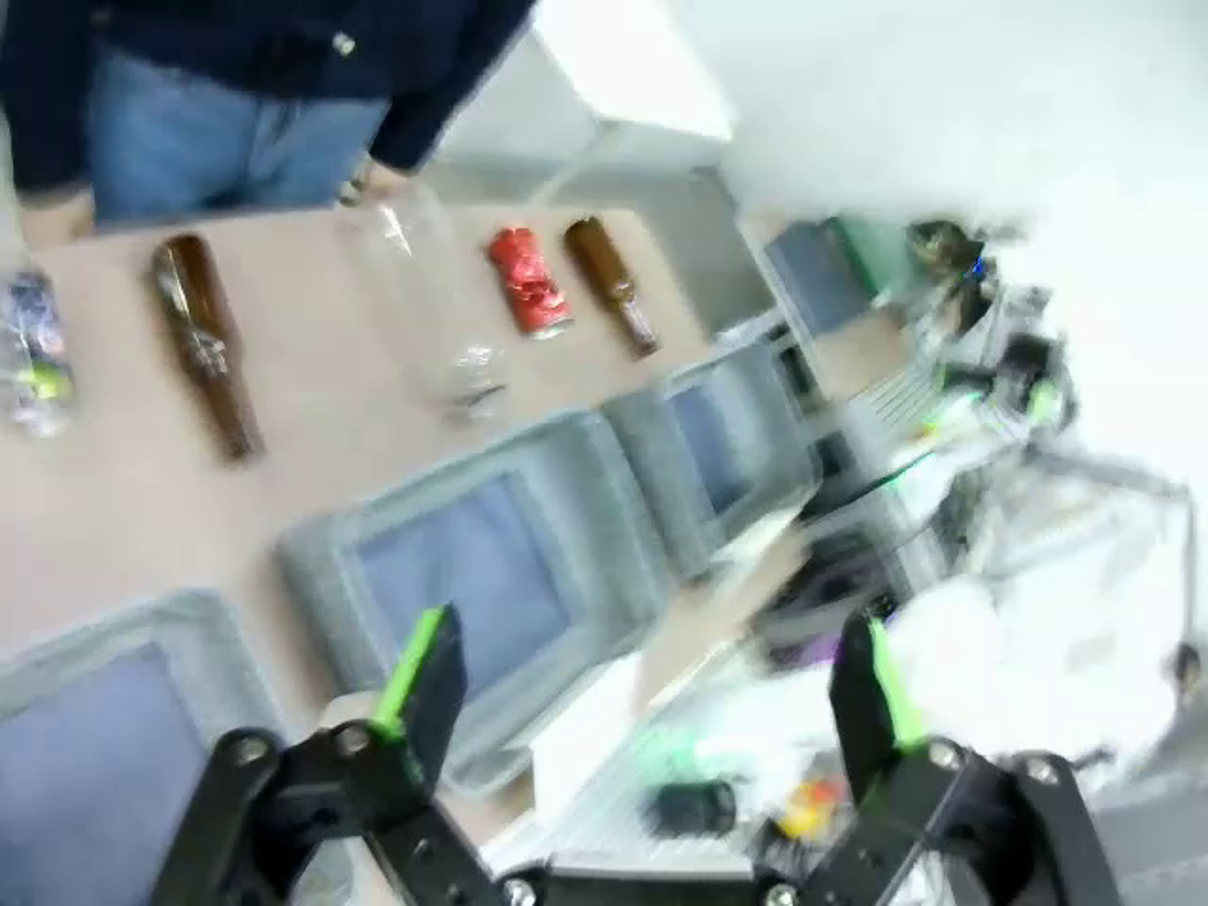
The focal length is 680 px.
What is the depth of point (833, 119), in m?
3.118
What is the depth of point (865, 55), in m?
2.873
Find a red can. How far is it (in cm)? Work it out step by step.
Position in the image: (529, 280)
Edge pixels: (502, 231), (552, 335)
Apparent span = sqrt((552 - 502)^2 + (335 - 231)^2) = 115 px
Physical span ≈ 13.2 cm
Depth = focal length * physical span / apparent span = 680 * 13.2 / 115 = 78.1 cm
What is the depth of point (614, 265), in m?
0.851
